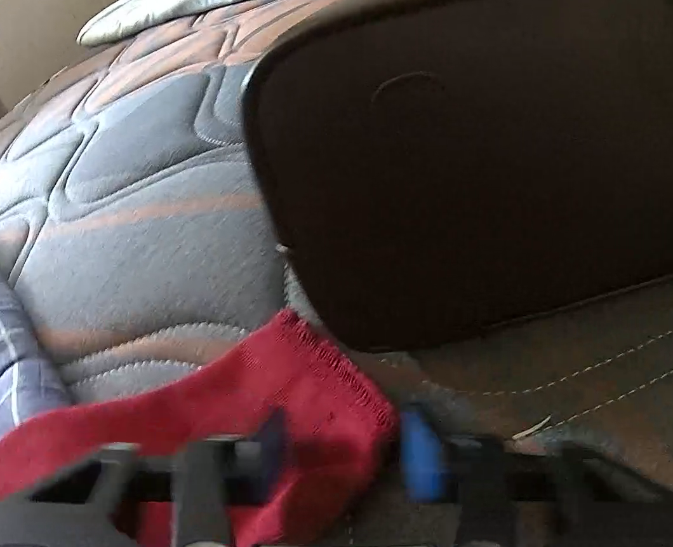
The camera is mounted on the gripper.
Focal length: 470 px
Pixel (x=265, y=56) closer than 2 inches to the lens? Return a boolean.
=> false
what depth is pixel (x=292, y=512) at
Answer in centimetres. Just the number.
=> 12.5
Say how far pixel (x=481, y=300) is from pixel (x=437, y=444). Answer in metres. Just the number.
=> 0.081
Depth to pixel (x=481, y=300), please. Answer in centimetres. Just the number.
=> 16.2
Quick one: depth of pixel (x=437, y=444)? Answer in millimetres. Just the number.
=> 92
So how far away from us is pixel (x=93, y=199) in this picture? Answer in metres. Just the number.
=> 0.368
